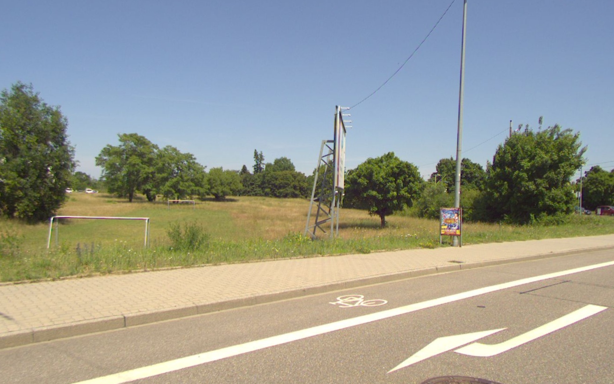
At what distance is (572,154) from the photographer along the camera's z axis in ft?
156

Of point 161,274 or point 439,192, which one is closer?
point 161,274

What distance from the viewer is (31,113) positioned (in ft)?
143

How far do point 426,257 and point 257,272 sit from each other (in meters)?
4.84

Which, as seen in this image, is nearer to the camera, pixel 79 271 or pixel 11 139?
pixel 79 271

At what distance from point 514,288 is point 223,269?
5280 mm

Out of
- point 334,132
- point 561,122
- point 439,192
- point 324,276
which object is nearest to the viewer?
point 324,276

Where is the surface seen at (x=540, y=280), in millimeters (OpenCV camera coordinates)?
(4644, 1696, 9447)

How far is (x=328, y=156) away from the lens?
3032 cm

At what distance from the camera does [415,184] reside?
42.7m

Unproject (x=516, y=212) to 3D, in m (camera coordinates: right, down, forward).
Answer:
(22.49, 2.19, 51.13)

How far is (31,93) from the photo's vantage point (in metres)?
45.8

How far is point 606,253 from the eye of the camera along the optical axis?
15.7m

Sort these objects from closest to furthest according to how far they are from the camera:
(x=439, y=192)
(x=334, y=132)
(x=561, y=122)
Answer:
(x=334, y=132)
(x=561, y=122)
(x=439, y=192)

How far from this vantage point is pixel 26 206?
45394 mm

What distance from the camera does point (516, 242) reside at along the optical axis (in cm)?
1727

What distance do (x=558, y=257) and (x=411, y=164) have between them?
2929 centimetres

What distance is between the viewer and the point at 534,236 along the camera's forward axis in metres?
20.4

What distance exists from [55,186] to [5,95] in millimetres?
9458

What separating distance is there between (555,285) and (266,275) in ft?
17.6

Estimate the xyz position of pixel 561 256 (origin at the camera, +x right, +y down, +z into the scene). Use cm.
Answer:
(782, 190, 1467)

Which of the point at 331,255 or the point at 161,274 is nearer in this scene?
the point at 161,274

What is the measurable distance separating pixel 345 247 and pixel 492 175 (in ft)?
154
